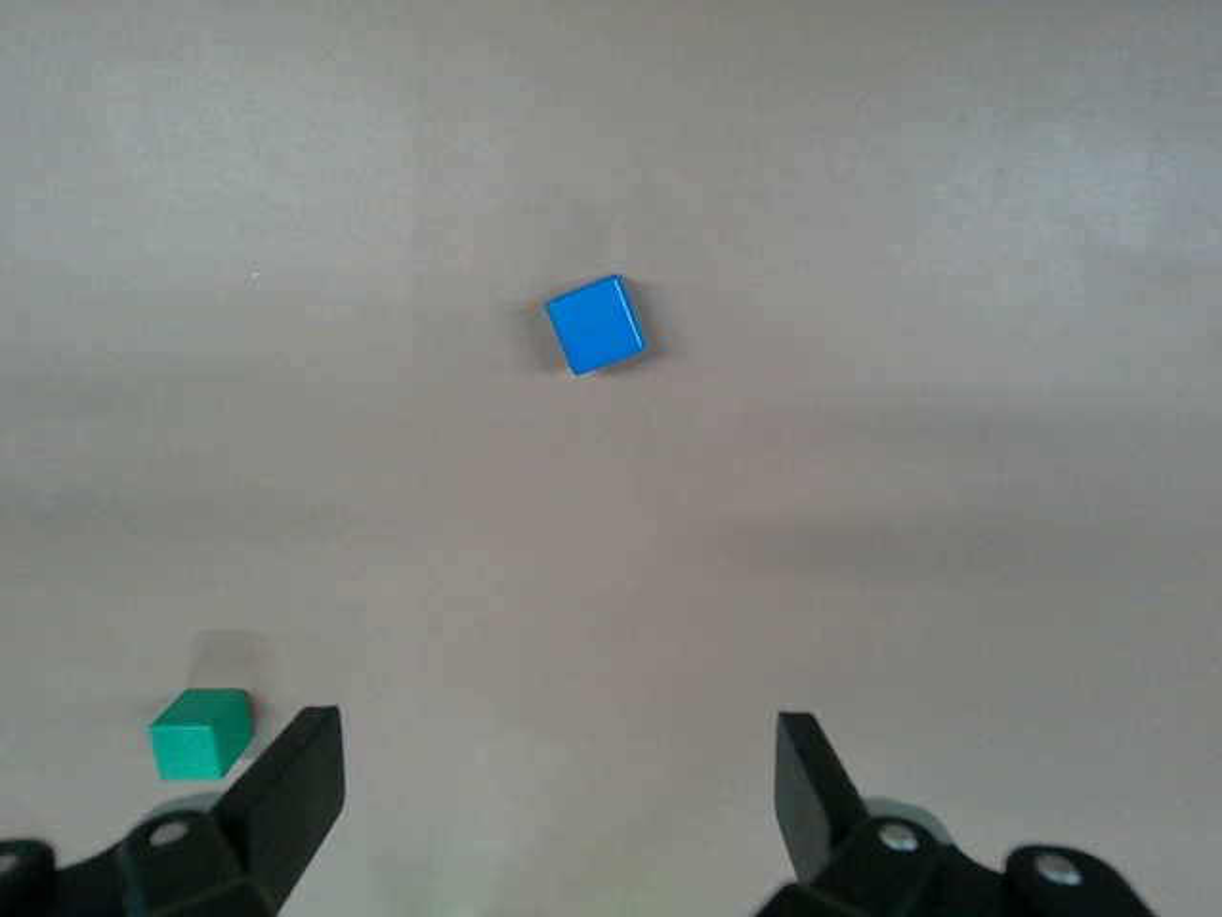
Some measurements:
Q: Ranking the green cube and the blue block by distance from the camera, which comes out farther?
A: The green cube.
